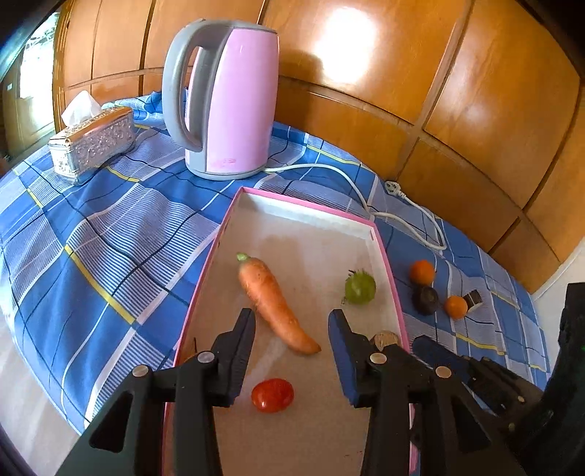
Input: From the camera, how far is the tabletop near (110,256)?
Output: About 183 millimeters.
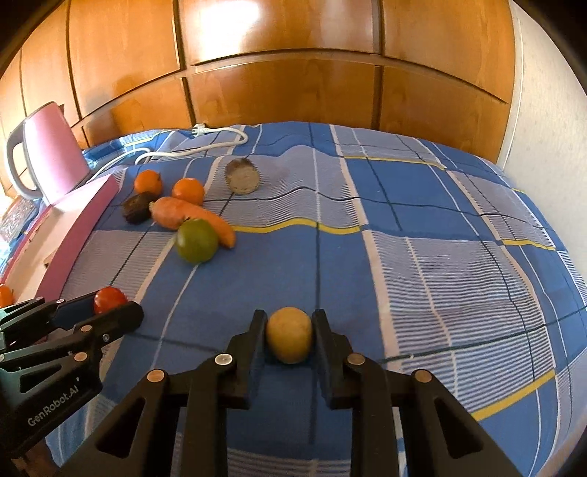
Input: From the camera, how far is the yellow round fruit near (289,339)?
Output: About 99 millimeters.
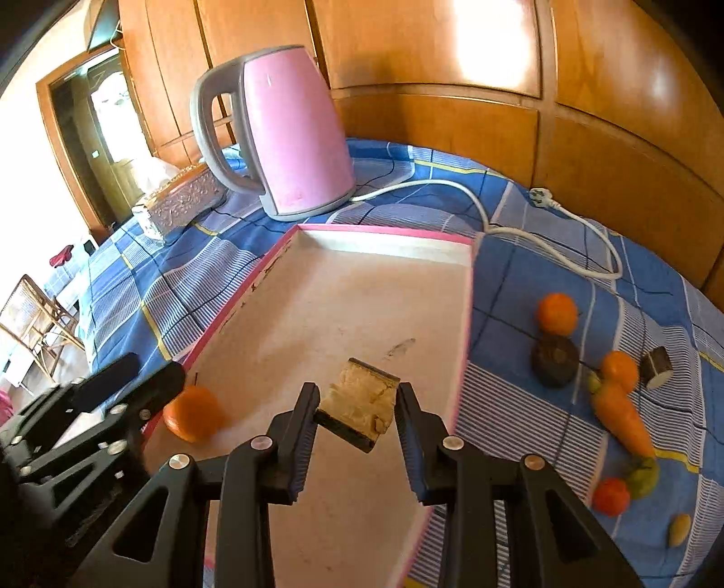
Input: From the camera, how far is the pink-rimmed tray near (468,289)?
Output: About 195 millimeters.
